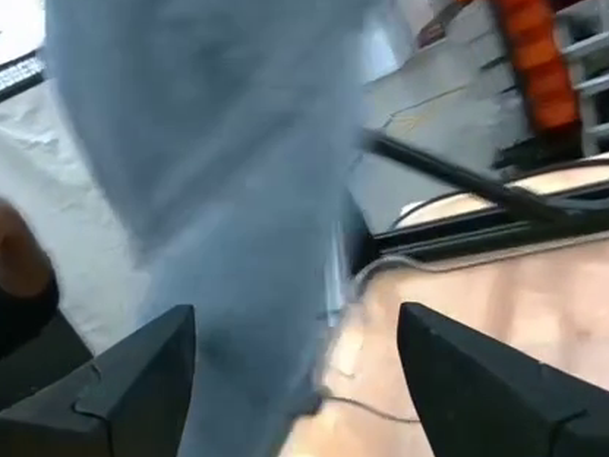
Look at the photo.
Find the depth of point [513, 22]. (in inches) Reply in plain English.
From where the picture was taken, point [513, 22] is about 92.0in away.

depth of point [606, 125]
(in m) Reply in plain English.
Measured from the camera, point [606, 125] is 2.067m away.

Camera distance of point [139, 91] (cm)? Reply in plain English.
Along the camera's viewing axis, point [139, 91] is 13.4cm out.

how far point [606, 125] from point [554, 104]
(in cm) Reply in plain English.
Measured in 3D, the distance from point [606, 125] to point [554, 104] is 37.4cm.

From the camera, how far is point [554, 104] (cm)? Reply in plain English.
Point [554, 104] sits 239.8cm from the camera.

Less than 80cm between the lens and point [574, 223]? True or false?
true

